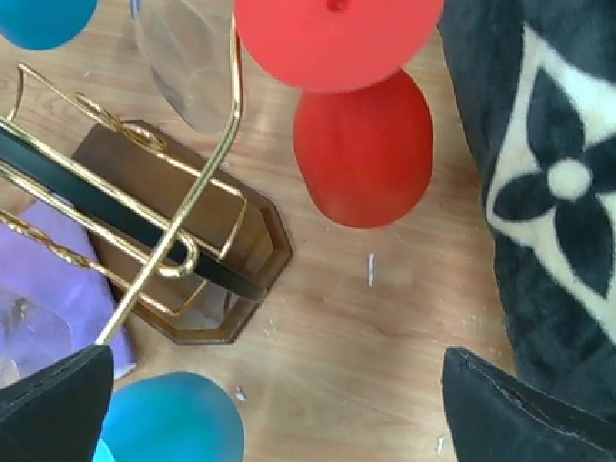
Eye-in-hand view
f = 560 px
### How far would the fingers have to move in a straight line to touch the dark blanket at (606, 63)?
18.8cm.

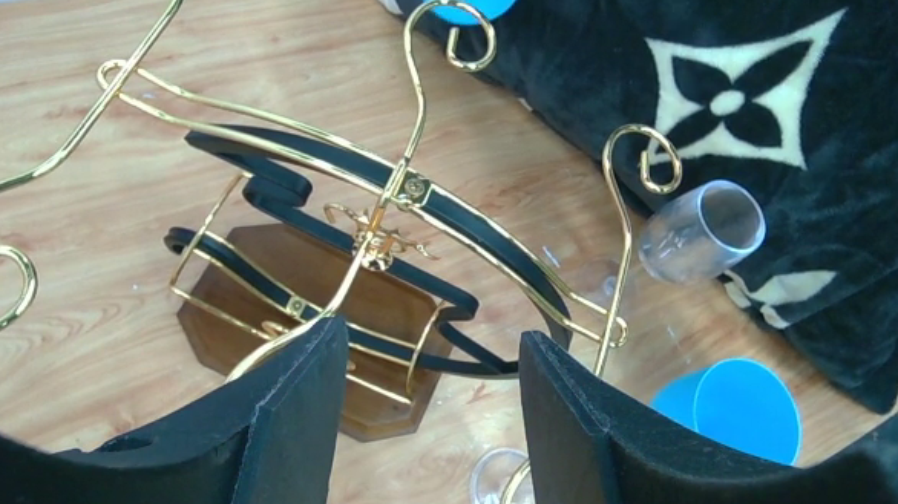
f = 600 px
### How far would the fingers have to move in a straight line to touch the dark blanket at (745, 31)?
41.9cm.

